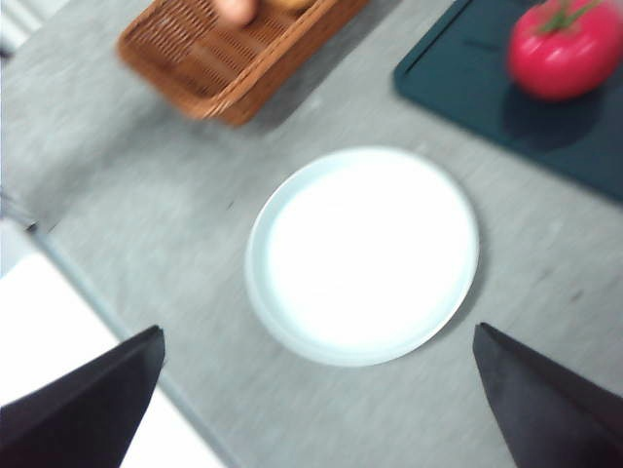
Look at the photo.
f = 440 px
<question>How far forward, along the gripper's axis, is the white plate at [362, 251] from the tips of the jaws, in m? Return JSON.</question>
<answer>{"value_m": 0.229}</answer>
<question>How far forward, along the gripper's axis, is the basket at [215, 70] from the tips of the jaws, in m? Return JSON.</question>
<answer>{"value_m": 0.427}</answer>
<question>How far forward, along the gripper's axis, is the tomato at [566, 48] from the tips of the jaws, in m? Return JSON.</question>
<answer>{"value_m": 0.243}</answer>
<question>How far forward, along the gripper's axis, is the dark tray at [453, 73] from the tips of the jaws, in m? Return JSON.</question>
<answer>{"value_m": 0.330}</answer>
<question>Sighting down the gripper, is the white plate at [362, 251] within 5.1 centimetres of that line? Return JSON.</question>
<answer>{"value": false}</answer>
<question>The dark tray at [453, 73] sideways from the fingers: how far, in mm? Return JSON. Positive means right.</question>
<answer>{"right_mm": 124}</answer>
